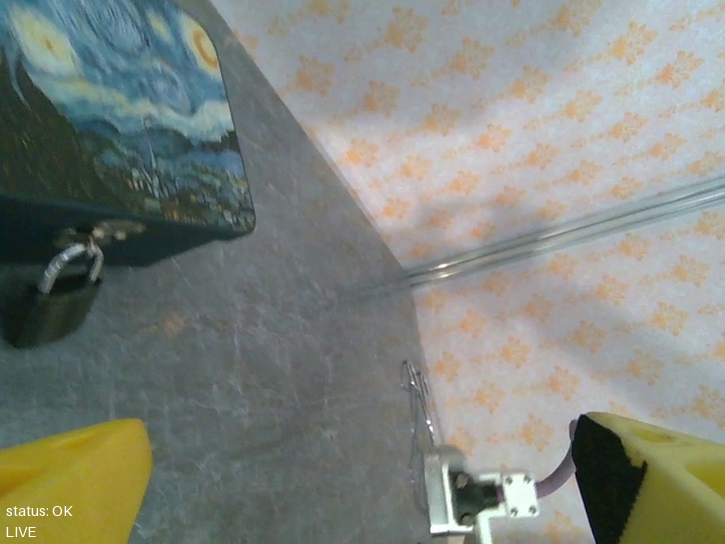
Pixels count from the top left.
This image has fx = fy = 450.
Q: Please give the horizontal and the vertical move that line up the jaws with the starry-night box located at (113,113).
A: 98 millimeters left / 53 millimeters up.
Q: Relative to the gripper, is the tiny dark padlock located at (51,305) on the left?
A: Yes.
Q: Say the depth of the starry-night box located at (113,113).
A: Roughly 172 millimeters.
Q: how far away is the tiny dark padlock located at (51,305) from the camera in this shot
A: Roughly 180 millimeters.
